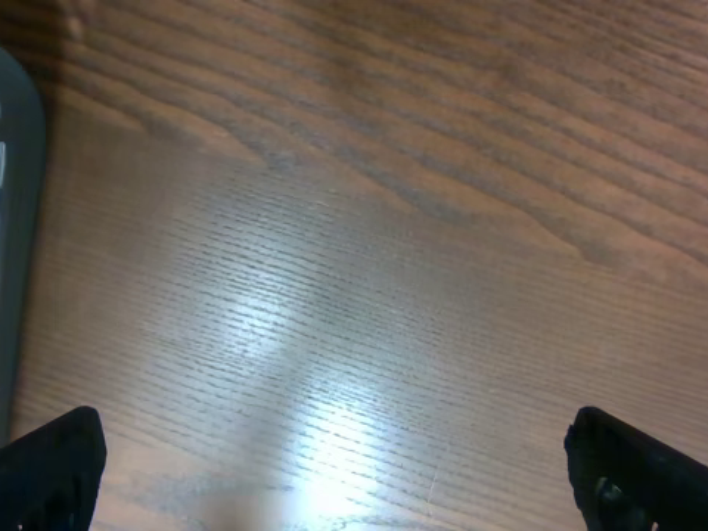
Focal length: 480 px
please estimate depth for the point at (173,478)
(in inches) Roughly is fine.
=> 11 inches
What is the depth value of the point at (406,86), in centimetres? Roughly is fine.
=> 22 centimetres
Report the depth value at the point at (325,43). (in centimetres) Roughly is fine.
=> 22 centimetres
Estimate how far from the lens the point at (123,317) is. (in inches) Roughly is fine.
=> 10 inches
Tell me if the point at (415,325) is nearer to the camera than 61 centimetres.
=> yep
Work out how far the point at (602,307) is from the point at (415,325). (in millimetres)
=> 96 millimetres
